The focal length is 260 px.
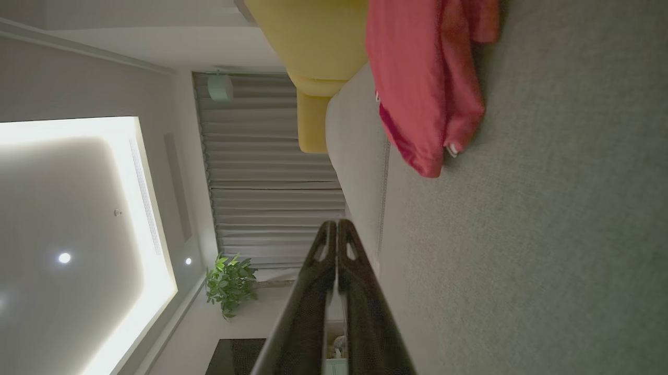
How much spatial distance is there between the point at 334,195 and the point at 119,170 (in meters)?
2.595

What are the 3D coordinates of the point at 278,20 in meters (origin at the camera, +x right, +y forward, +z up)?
(-0.122, 0.547, 0.408)

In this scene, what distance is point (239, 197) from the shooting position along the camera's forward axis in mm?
3864

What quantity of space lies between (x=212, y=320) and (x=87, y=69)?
113.80 inches

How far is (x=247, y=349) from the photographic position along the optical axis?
2.714 metres

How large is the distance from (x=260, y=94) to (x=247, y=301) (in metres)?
2.832

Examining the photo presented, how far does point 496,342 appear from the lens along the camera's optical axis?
0.158 meters

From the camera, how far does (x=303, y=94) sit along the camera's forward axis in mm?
2616

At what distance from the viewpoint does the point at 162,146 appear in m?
3.101

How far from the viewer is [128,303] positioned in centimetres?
274.3

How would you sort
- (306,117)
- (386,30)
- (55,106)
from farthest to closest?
(306,117) > (55,106) > (386,30)

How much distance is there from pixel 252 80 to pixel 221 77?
0.582 metres

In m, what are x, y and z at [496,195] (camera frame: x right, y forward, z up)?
(0.099, 0.156, 0.008)

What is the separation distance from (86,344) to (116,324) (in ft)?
1.203

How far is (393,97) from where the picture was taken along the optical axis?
0.779 feet

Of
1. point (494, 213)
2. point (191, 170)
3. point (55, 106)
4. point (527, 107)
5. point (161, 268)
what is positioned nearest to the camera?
point (527, 107)

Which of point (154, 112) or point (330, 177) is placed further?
point (330, 177)

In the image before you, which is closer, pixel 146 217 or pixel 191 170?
pixel 146 217

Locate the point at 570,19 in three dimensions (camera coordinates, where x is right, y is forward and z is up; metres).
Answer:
(0.106, 0.109, 0.085)

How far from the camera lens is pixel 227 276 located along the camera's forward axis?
336.5cm

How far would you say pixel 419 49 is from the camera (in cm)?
17.2

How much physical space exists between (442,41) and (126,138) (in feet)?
11.276

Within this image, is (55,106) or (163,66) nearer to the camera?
(55,106)
